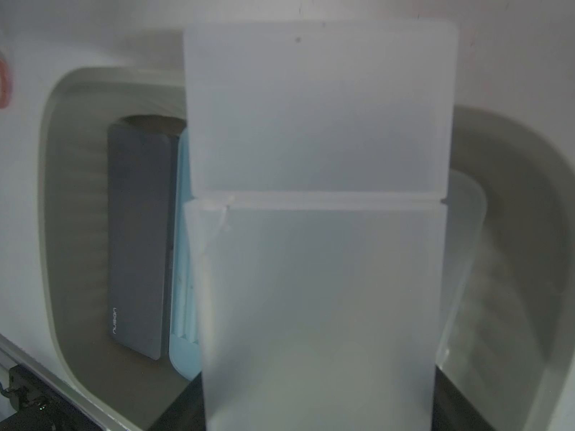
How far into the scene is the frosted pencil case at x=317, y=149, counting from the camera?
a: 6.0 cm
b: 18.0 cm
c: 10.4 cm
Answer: a
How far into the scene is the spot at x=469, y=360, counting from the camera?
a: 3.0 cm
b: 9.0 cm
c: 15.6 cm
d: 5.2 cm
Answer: c
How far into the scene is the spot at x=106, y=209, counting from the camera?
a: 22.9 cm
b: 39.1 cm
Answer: a
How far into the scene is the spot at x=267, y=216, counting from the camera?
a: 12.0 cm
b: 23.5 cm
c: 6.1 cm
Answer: c
